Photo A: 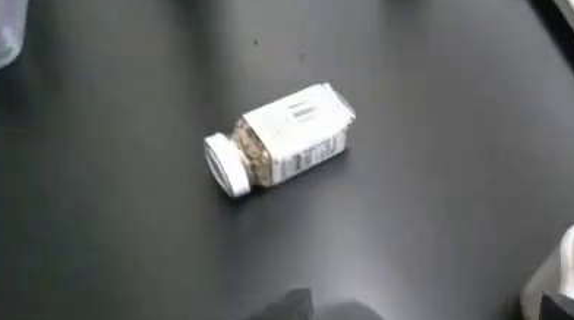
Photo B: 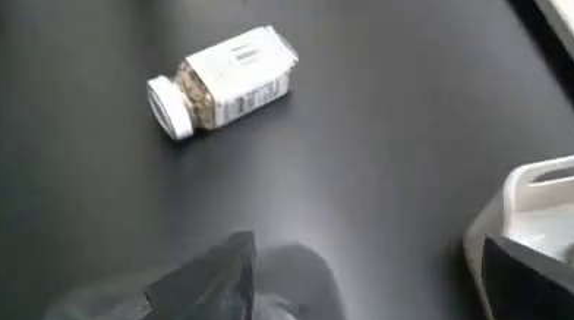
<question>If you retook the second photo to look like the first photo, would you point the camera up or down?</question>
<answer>up</answer>
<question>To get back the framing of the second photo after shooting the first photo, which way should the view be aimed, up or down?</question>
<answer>down</answer>
